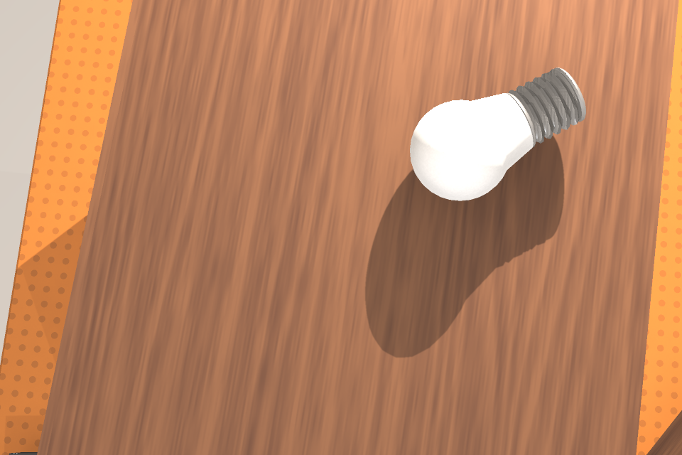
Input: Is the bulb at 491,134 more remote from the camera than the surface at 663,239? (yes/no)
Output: no
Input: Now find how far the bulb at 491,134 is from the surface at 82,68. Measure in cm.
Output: 46.6 cm
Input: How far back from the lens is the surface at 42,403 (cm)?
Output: 72.0 cm
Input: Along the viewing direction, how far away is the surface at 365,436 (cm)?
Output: 41.0 cm
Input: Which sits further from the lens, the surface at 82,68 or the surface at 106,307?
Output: the surface at 82,68
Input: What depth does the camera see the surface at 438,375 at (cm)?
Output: 41.5 cm
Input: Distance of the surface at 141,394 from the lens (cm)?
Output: 41.4 cm
